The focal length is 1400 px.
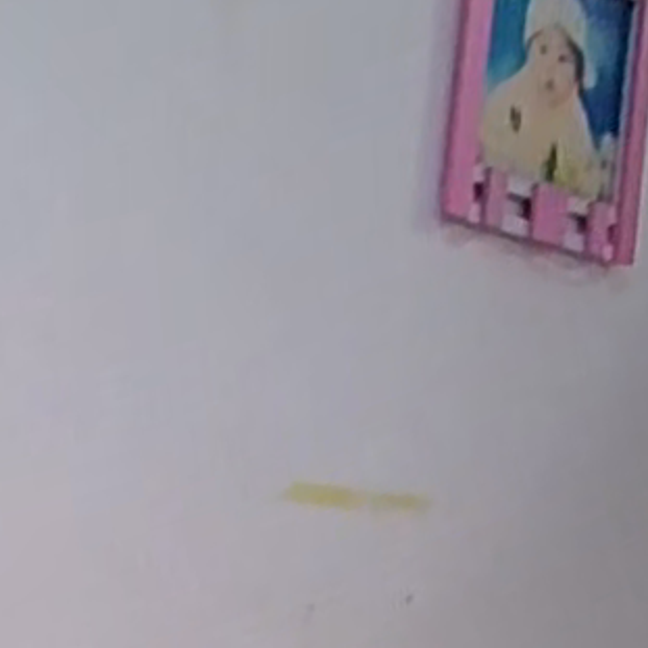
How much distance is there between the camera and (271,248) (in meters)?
1.295

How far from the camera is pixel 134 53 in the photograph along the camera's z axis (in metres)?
1.172

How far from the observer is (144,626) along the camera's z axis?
3.977 feet

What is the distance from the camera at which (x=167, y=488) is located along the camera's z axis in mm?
1224

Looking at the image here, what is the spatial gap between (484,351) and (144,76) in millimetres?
524

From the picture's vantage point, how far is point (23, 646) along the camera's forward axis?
113.0 centimetres

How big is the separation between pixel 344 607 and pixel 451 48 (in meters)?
0.561

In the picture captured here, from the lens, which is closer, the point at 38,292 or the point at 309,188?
the point at 38,292

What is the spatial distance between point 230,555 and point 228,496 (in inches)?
2.13

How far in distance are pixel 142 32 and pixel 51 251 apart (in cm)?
20.0

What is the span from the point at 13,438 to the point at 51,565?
11.6 cm

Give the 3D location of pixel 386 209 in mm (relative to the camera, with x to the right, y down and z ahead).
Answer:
(60, -110, 1386)

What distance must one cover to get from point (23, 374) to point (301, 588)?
373 millimetres

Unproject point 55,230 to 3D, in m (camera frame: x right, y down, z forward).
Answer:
(-0.217, -0.076, 1.131)

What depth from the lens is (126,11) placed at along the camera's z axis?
3.803ft

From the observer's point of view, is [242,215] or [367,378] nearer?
[242,215]

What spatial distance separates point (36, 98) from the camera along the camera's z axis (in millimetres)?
1113

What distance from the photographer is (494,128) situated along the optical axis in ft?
4.796

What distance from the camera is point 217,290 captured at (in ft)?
4.147

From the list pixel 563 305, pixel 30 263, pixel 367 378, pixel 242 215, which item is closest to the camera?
pixel 30 263

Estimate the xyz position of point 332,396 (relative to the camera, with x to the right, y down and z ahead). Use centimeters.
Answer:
(0.8, 7.1, 136.8)

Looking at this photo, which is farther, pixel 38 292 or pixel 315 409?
pixel 315 409

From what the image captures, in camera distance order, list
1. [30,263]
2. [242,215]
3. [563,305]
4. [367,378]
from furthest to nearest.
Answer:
[563,305]
[367,378]
[242,215]
[30,263]
